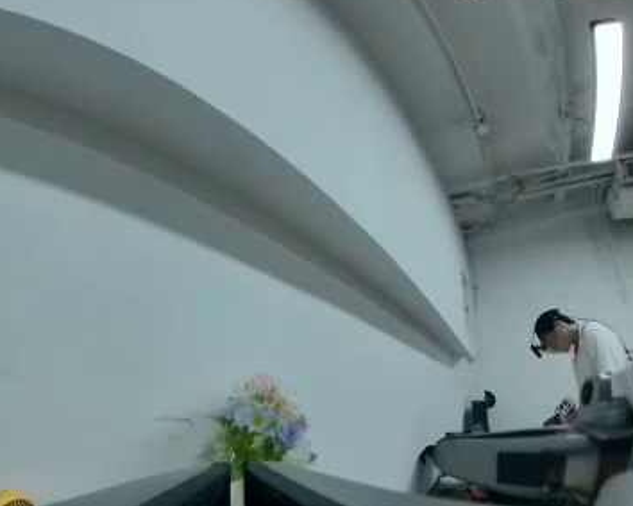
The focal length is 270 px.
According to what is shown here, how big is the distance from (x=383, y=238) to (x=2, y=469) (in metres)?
1.00

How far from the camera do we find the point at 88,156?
35.6 cm

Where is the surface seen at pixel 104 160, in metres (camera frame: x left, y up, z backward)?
(0.348, 0.186, -0.379)

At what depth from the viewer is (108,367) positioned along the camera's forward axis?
291mm

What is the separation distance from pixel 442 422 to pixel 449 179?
2.26 metres

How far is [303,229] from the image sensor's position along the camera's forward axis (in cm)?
75.5

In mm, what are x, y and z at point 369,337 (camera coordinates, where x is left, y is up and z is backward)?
(-209, -310, -1019)

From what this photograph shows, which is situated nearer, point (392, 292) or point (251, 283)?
point (251, 283)

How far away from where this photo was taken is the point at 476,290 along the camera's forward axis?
3.24 meters

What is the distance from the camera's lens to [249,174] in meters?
0.56

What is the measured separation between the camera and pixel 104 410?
26.4 cm

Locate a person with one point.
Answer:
[582, 349]

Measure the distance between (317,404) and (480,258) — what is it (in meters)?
3.40

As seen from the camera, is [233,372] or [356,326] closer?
[233,372]

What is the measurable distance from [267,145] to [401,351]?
1161 mm

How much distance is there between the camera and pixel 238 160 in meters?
0.52

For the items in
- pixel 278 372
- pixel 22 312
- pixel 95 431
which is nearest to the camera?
pixel 22 312

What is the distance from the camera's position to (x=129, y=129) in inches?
16.20
